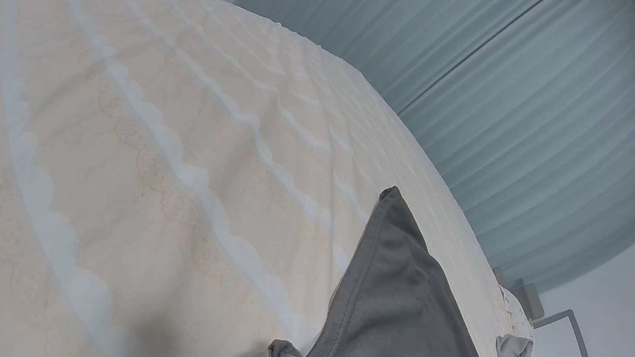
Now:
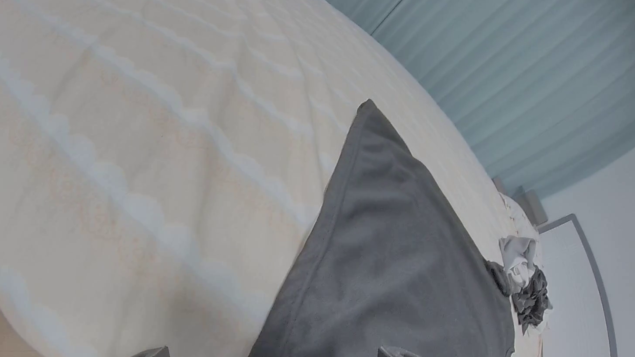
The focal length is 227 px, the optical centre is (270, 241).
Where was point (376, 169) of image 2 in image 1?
[391, 271]
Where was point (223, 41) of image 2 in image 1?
[253, 92]
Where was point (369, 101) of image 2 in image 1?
[395, 189]
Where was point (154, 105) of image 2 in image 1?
[147, 151]
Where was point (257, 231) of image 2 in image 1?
[234, 352]
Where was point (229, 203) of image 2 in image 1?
[206, 308]
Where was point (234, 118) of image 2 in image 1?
[241, 188]
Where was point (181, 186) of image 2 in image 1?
[146, 273]
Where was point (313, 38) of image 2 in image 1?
[345, 110]
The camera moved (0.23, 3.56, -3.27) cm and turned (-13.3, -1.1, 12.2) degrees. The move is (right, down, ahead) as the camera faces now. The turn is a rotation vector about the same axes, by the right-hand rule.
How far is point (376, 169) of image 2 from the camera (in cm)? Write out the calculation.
Match in image 1: (391, 271)
Lens distortion: too large to triangulate
Estimated depth ≈ 22.9 cm
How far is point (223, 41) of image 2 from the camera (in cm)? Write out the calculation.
Match in image 1: (253, 92)
Lens distortion: too large to triangulate
Estimated depth ≈ 20.2 cm
